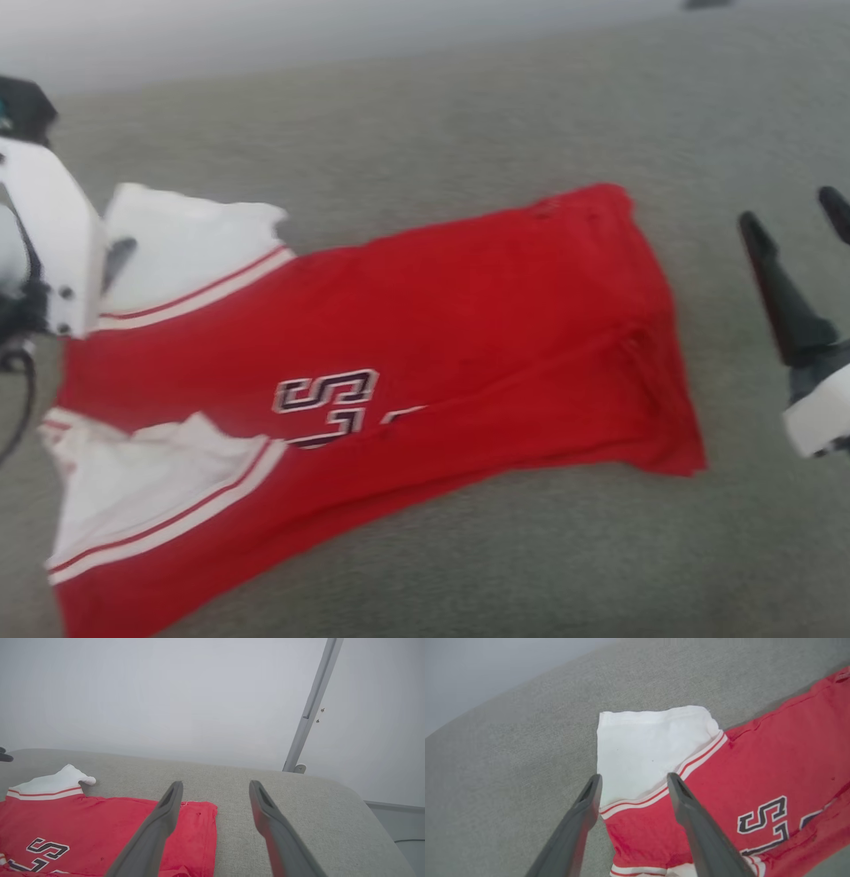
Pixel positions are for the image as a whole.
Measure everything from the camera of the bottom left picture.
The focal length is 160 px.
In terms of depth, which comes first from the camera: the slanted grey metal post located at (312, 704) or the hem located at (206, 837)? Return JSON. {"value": "hem"}
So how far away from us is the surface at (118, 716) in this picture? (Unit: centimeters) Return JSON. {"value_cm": 59.1}
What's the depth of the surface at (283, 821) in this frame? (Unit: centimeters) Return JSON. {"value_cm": 7.3}
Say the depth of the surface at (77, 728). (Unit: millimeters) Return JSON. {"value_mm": 631}
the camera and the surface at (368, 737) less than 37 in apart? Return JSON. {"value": true}
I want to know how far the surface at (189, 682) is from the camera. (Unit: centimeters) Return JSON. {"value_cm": 50.6}
